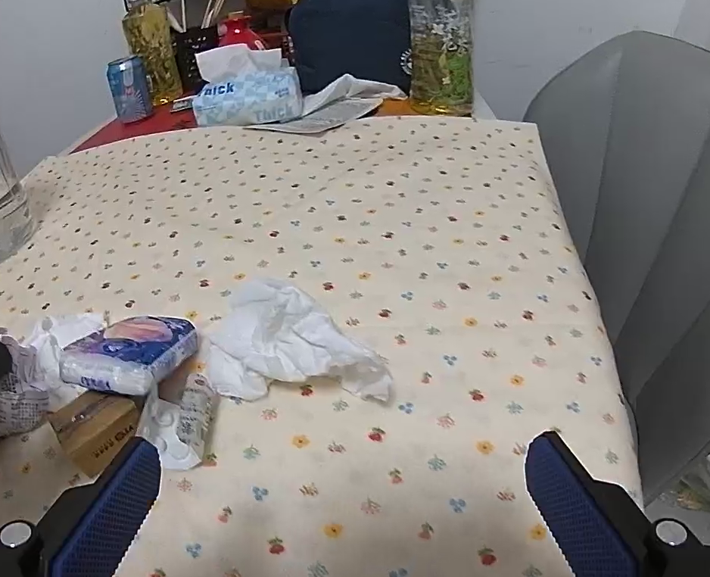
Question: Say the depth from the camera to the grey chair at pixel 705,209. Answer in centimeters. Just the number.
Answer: 43.2

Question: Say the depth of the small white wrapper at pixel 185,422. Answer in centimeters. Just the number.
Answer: 20.0

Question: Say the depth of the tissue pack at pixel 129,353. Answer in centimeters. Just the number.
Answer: 21.1

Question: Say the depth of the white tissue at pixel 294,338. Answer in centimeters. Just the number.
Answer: 22.7

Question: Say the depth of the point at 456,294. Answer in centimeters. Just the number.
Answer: 29.7

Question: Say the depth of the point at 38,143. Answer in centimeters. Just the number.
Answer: 108.3

